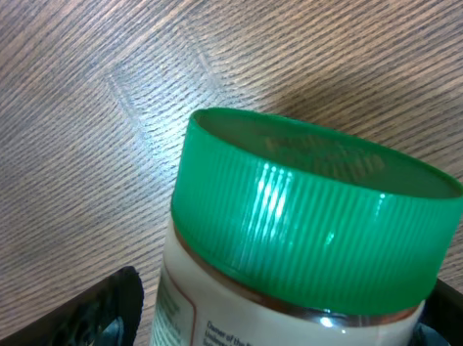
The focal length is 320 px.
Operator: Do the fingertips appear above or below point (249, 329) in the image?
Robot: The fingertips appear above point (249, 329) in the image.
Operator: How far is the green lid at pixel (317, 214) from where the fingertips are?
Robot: I estimate 5 cm.
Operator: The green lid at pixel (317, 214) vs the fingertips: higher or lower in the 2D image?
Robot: The green lid at pixel (317, 214) is higher in the 2D image.
